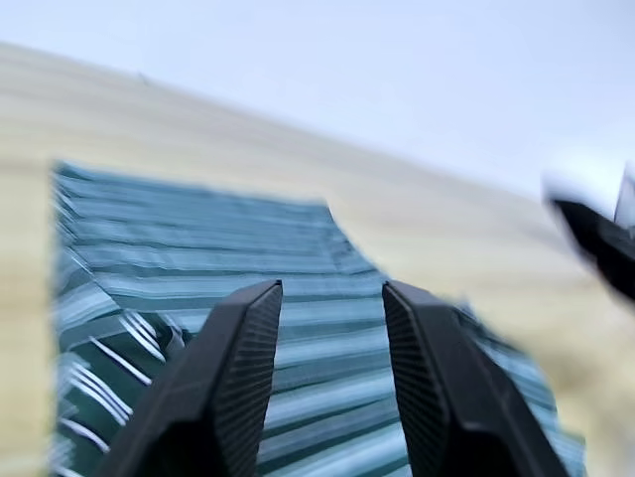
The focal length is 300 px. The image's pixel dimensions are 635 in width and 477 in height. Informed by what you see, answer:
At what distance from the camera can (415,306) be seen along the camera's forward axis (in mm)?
73

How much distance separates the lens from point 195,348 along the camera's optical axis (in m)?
0.063

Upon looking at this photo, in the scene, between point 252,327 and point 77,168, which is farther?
point 77,168

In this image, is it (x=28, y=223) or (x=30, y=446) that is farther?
(x=28, y=223)

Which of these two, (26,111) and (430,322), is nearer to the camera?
(430,322)

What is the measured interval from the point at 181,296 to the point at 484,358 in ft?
0.682

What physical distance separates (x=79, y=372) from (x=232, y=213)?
21.3 cm

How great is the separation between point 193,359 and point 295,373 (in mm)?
152

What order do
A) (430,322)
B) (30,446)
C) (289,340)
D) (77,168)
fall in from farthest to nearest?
(77,168), (289,340), (30,446), (430,322)

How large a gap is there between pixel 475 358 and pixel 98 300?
0.217 m

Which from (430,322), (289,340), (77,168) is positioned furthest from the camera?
(77,168)

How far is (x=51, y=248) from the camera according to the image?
0.698ft

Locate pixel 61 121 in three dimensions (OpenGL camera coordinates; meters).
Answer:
(-0.334, 0.174, -0.380)

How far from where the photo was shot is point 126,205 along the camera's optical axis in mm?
283

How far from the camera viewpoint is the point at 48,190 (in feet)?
0.857

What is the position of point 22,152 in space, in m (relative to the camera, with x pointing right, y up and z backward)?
(-0.298, 0.105, -0.293)

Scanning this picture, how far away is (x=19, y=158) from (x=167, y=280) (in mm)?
215

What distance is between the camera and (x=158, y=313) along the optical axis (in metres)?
0.198

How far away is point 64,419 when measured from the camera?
141 mm

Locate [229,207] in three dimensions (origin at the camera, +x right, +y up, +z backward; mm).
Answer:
(-108, 59, -346)

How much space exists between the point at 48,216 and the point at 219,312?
10.12 inches

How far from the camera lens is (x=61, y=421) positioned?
139 millimetres

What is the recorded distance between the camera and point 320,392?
197 millimetres
